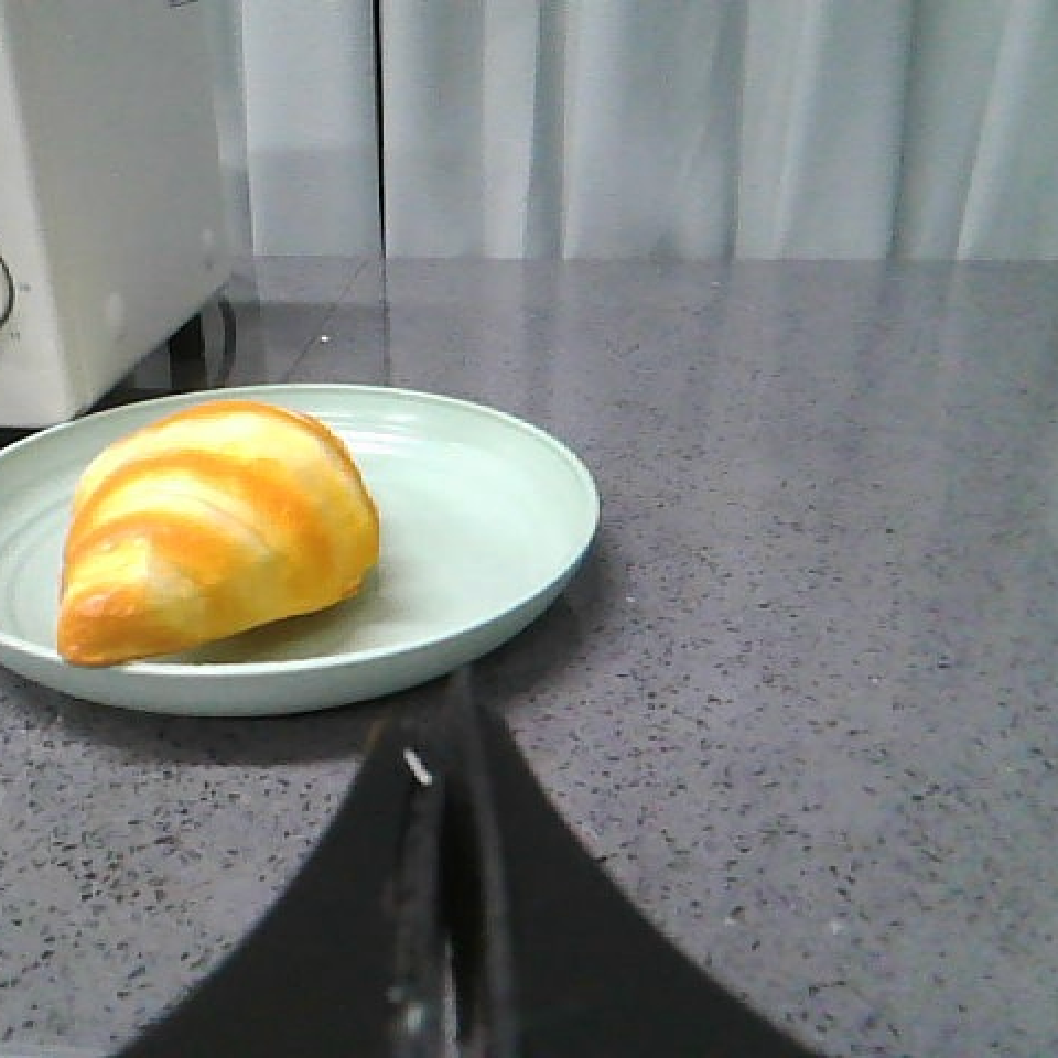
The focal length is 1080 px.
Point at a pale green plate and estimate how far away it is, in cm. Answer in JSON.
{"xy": [488, 508], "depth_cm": 36.8}
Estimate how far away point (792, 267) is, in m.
0.72
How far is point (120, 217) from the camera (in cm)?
41.7
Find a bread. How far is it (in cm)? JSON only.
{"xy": [223, 519], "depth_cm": 26.1}
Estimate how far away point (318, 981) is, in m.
0.07
